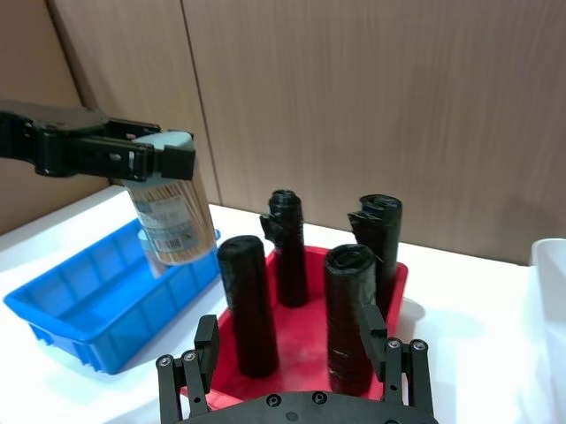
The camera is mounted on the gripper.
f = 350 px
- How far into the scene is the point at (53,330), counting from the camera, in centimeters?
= 37.4
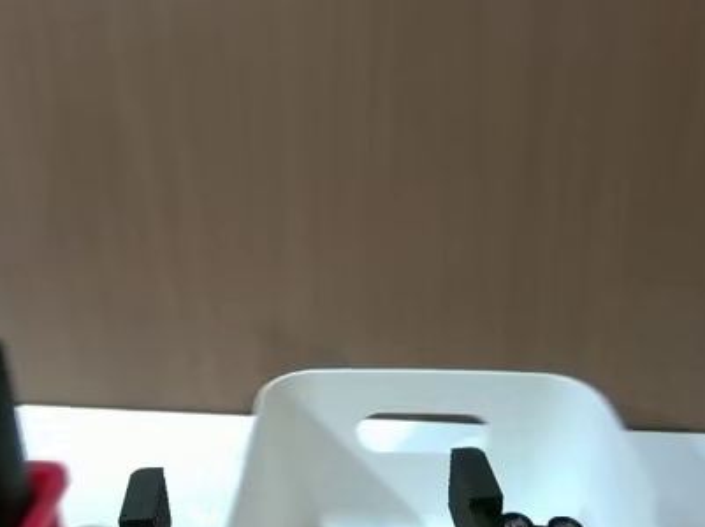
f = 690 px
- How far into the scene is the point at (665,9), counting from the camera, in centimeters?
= 42.7
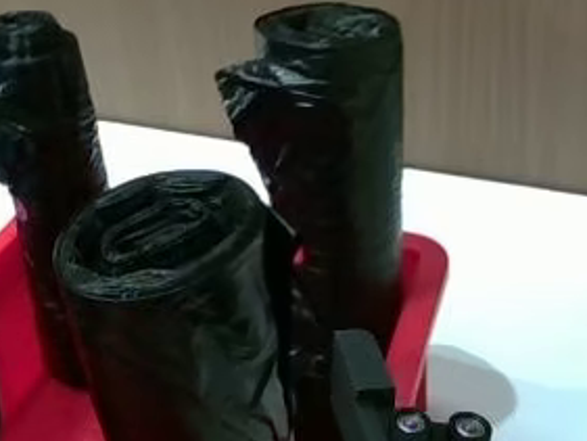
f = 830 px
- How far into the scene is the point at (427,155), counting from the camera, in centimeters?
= 48.8
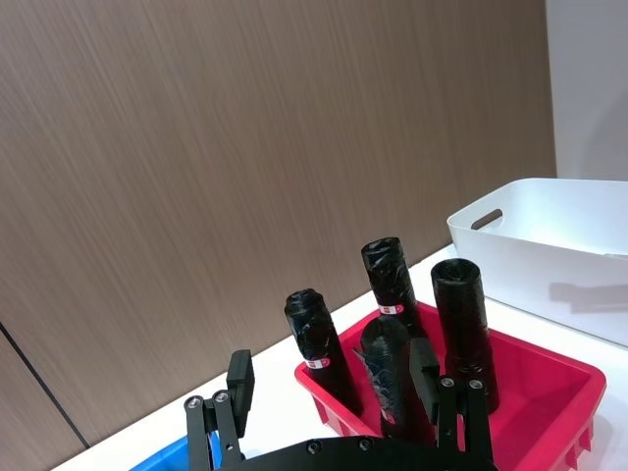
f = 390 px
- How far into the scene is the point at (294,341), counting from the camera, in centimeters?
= 59.6
